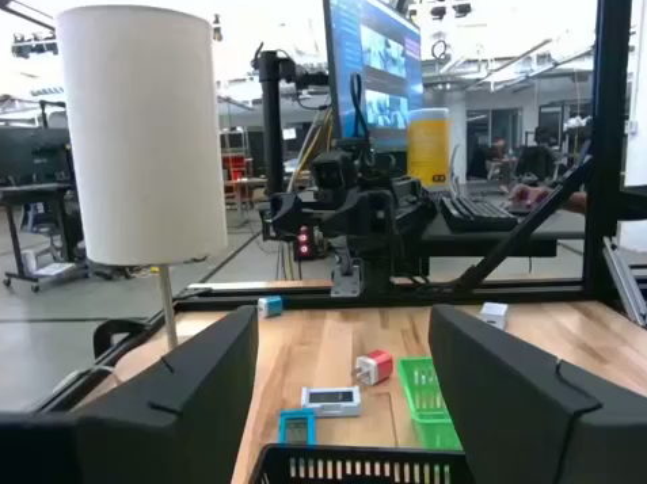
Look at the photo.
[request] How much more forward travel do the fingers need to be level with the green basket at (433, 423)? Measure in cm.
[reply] 21.2cm.
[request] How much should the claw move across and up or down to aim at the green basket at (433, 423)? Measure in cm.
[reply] Right 10.1cm and down 22.5cm.
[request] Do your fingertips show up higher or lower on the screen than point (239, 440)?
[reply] Higher.
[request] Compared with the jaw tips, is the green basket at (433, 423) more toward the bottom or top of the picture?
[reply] Bottom.
